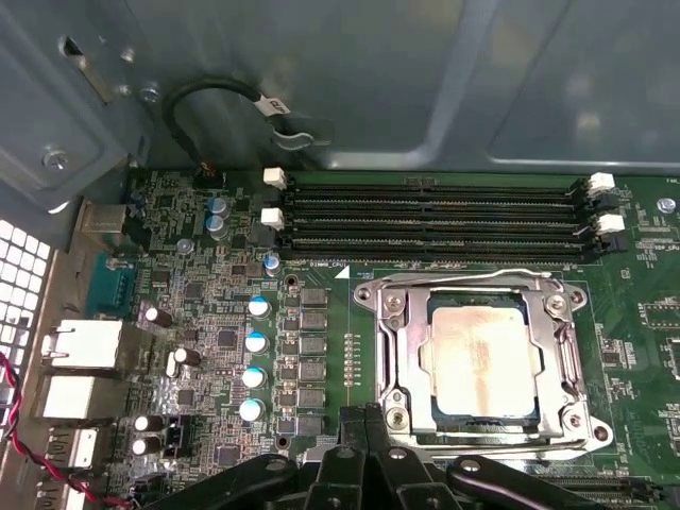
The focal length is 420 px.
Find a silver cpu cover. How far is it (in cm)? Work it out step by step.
Pixel: (480, 376)
Endpoints: (376, 371), (579, 362)
Apparent size = sqrt((579 - 376)^2 + (371 - 362)^2) = 203 px
Physical size ≈ 8.3 cm
Depth = focal length * physical size / apparent size = 420 * 8.3 / 203 = 17.2 cm
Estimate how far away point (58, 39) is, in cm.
11.5
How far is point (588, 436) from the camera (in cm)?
16.2
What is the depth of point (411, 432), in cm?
16.2
